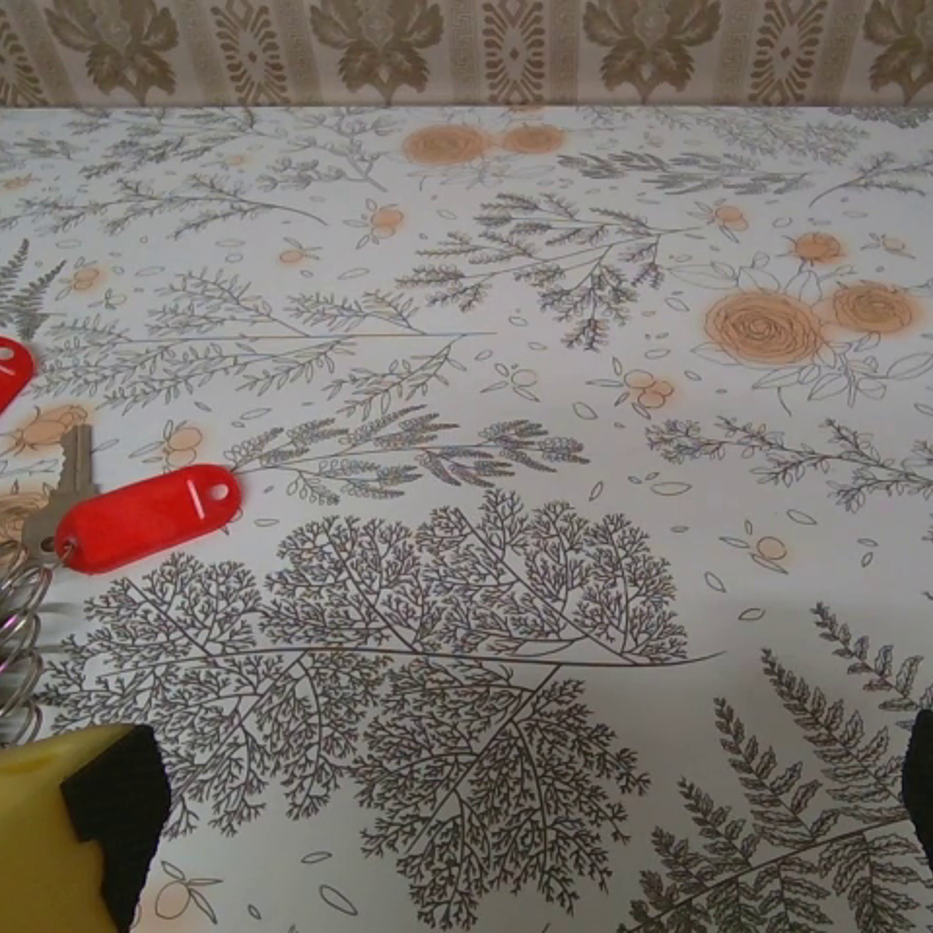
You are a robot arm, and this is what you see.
### nearest to the jaws — the red tag at (113,529) or the silver key?
The red tag.

